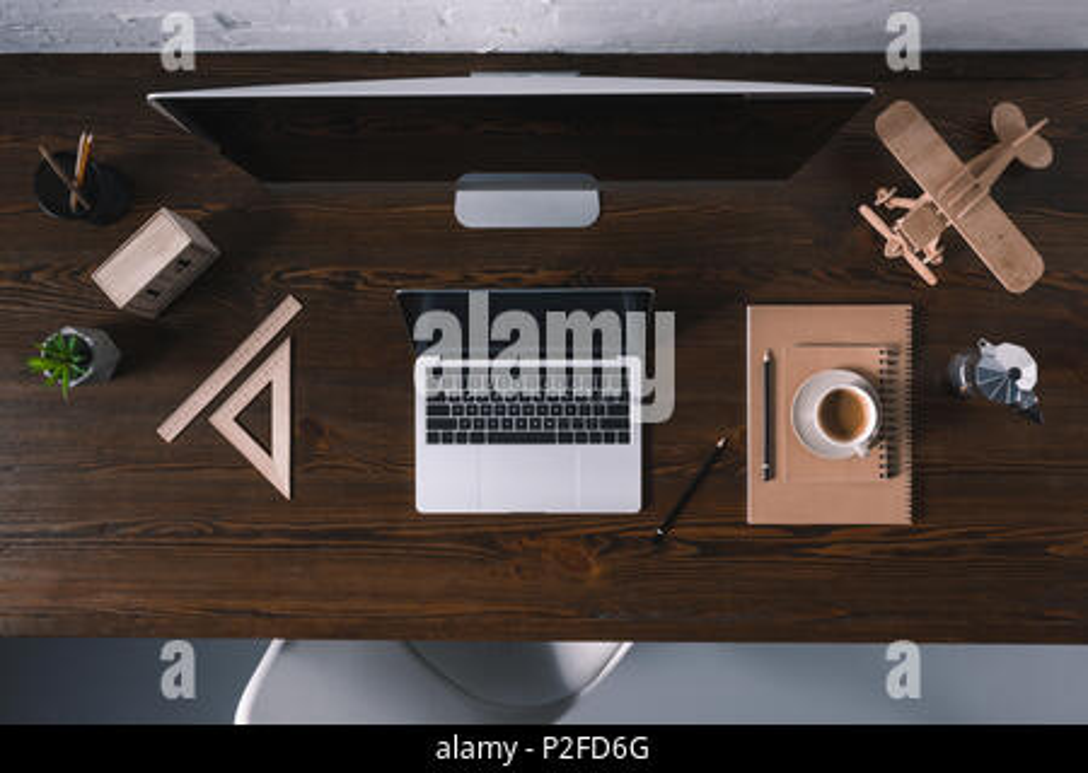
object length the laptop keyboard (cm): 26.7
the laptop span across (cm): 30.3
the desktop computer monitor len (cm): 71.7
